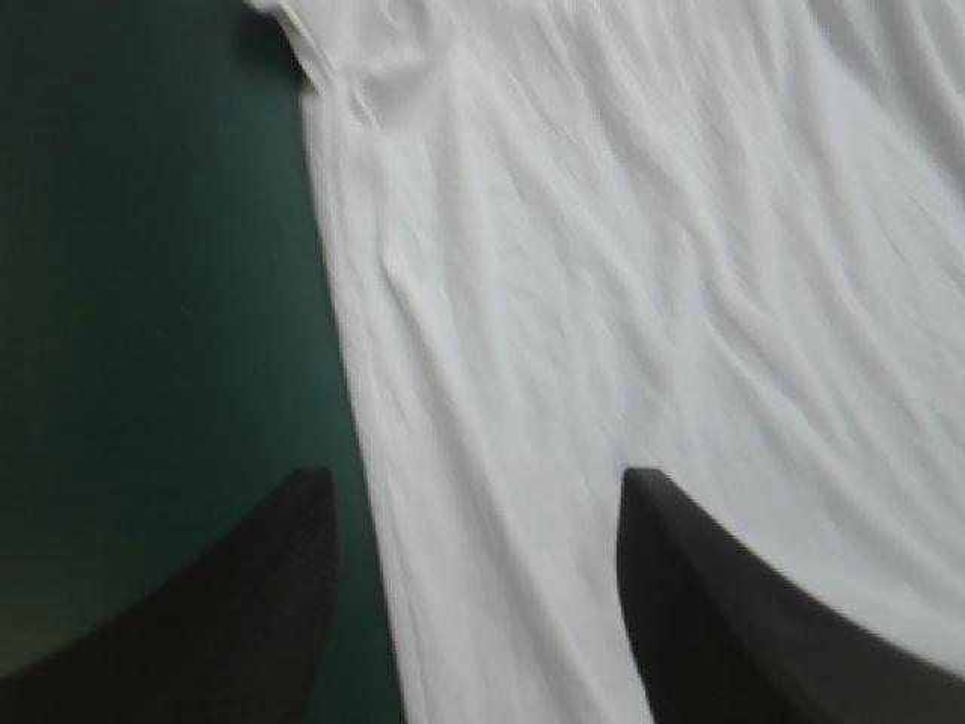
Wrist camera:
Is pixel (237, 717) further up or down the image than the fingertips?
Pixel (237, 717) is further down in the image.
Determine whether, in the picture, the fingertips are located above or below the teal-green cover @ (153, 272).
The fingertips appear below the teal-green cover @ (153, 272) in the picture.
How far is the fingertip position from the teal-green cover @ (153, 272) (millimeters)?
Estimated at 228 mm.
